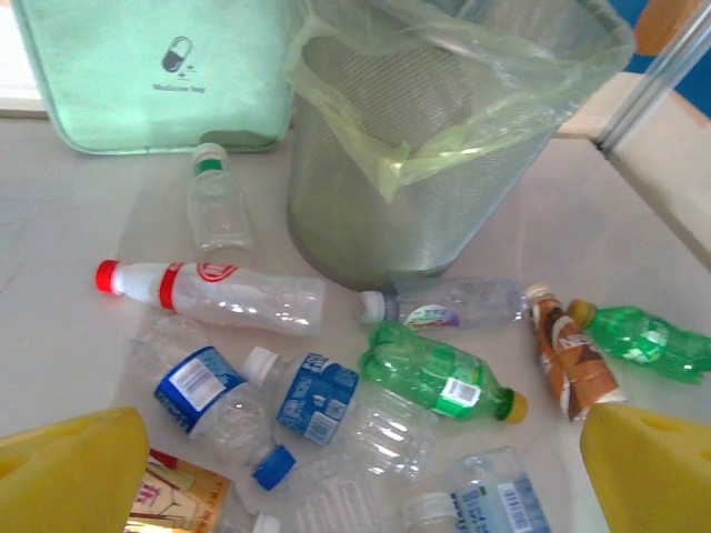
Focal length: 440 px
Should the TCP slide left or right to align with the blue label at pixel (314, 405)?
(1) right
(2) left
2
In the left-right direction, how far is the green bottle at pixel (438, 376) from the fingers?
(1) 6.7cm to the left
(2) 6.7cm to the right
2
How far is it, along the gripper's heading, from the fingertips to the green bottle at pixel (438, 376)?
(1) 43.3cm
(2) 22.6cm
2
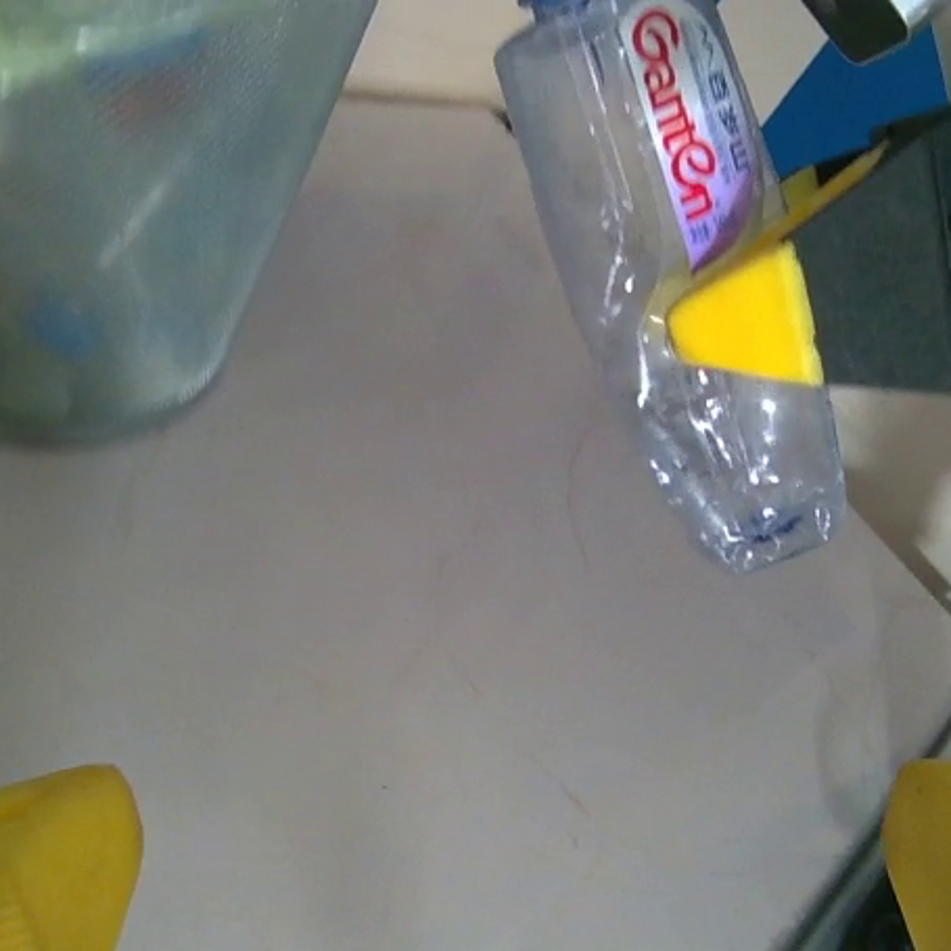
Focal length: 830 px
Should the TCP slide left or right to align with the bottle at pixel (632, 116)?
(1) right
(2) left
1
How far is it, along the gripper's heading, from the fingertips to the bottle at pixel (632, 116)?
(1) 31.3cm
(2) 14.4cm
2
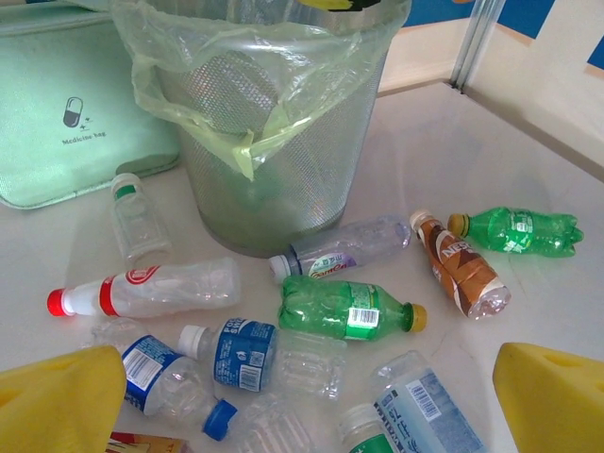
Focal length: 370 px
Should the TCP slide left or right to align with the green bottle at pixel (346, 310)?
(1) left
(2) right
2
How far is it, along the gripper's heading, from the fingertips to the blue label at pixel (243, 351)?
(1) 9.3cm
(2) 4.8cm
(3) 18.1cm
3
